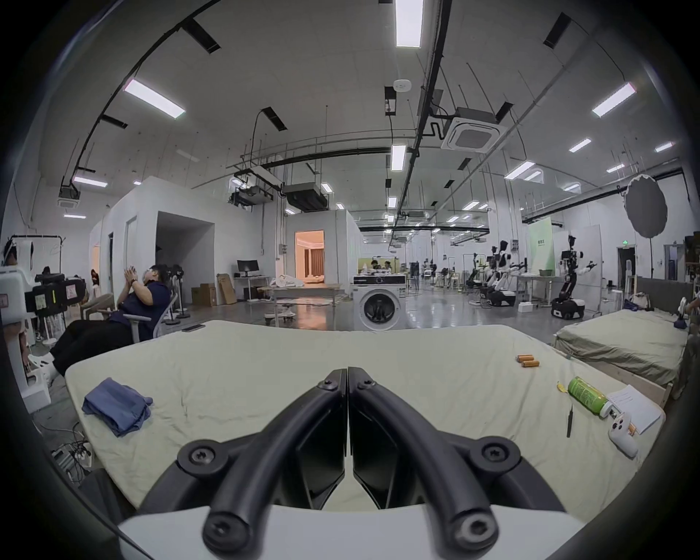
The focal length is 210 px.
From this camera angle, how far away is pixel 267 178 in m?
4.871

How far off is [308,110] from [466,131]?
421.5cm

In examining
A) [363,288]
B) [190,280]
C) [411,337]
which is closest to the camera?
[411,337]

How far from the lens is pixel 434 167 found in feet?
24.385

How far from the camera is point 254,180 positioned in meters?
6.037

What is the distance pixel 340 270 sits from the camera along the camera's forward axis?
734.1cm

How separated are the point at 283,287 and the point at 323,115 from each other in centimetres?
526.5

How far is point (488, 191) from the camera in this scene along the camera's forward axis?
19.640 feet

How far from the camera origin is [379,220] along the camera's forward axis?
29.153 ft

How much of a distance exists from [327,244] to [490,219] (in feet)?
19.822

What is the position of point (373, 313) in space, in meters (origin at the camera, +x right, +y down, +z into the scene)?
(0.270, 0.389, 2.397)

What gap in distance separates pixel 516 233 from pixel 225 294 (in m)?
9.497

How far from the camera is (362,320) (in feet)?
7.614

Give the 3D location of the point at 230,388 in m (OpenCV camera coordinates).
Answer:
(-0.365, 0.332, 0.511)

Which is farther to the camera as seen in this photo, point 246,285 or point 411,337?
point 246,285

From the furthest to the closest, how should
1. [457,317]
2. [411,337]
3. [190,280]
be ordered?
1. [190,280]
2. [457,317]
3. [411,337]

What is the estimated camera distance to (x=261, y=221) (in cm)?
686.7

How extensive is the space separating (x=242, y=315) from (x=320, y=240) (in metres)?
4.397

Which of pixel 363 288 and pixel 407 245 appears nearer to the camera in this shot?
pixel 363 288

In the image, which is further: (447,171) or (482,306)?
(447,171)

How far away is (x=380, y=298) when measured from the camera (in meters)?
2.350

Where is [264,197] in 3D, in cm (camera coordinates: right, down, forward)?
(-284.2, -276.9, 615.5)

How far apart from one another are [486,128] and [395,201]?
17.620 feet
